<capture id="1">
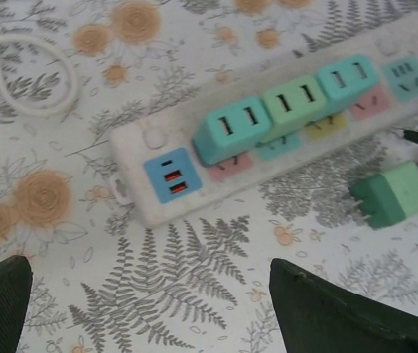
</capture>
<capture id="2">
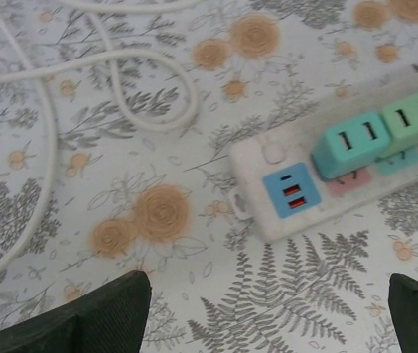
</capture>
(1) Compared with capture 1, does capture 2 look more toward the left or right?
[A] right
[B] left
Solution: B
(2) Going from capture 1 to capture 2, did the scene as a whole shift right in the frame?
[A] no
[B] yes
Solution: B
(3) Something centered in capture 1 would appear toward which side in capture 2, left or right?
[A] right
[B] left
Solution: A
